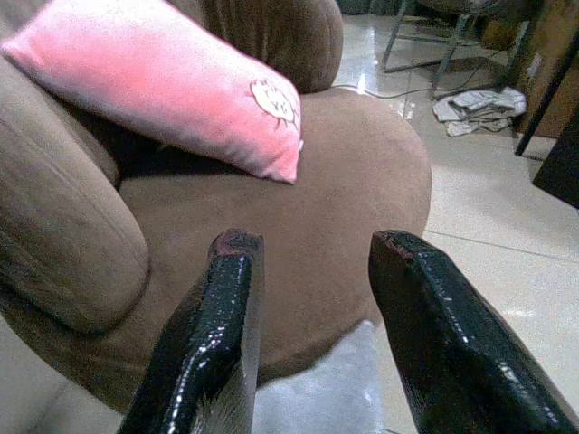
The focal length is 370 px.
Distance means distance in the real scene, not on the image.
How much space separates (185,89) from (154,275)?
0.241m

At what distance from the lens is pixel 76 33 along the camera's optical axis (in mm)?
436

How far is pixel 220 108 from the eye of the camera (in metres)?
0.493

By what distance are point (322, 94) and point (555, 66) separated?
922mm

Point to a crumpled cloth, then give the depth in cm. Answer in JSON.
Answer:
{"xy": [475, 105], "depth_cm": 143.2}

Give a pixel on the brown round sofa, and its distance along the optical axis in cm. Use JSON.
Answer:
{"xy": [343, 180], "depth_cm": 55.8}

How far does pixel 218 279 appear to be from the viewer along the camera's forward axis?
0.224 ft

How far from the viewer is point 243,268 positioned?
7.2 centimetres

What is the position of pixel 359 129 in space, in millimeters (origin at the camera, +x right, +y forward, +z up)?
(131, 679, 156)

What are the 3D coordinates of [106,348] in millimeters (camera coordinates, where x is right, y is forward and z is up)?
(-206, 416, -151)

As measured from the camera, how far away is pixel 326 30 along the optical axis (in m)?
0.796

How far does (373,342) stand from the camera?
0.452m

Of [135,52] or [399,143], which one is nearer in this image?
[135,52]

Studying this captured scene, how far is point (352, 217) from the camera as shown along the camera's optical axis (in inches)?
20.09

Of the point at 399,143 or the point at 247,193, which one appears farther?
the point at 399,143

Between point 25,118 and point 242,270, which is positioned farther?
point 25,118

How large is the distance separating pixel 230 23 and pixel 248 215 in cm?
47.0

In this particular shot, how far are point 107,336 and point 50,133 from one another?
227 millimetres

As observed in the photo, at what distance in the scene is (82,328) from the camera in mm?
394

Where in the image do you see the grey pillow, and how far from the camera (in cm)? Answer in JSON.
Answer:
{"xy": [317, 398], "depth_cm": 39.5}
